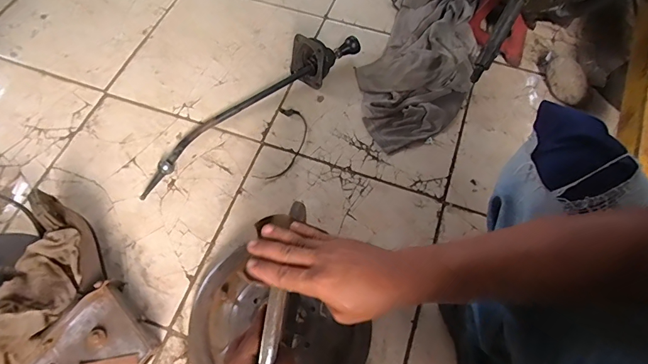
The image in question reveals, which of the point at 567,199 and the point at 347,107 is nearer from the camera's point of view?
the point at 567,199

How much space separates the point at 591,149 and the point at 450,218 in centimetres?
41.9

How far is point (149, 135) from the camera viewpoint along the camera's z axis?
0.865 m

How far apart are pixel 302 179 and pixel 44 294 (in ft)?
1.559

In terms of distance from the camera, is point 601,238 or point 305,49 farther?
point 305,49

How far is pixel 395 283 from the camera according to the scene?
373 mm

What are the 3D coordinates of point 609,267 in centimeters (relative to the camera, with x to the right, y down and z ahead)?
(21.6, 6.4, 29.8)

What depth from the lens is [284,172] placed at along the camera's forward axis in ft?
2.715

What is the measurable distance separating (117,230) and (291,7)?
2.238ft

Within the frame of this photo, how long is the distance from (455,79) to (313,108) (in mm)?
324

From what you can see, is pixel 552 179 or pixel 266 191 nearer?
pixel 552 179

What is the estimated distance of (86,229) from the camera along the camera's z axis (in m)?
0.714

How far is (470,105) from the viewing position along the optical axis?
2.889 ft

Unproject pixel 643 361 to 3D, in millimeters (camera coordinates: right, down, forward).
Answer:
(273, 154, 339)

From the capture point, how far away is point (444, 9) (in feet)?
3.025

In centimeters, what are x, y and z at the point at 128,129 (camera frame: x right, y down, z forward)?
(-43.0, -11.6, 87.0)

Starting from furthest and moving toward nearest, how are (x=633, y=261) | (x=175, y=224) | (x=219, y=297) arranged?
1. (x=175, y=224)
2. (x=219, y=297)
3. (x=633, y=261)

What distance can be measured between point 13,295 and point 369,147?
677 mm

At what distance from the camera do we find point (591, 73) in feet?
2.881

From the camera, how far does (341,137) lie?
0.863 meters

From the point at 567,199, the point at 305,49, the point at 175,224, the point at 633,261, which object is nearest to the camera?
the point at 633,261

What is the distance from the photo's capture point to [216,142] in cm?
85.9

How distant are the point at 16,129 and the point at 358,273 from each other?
0.877 meters
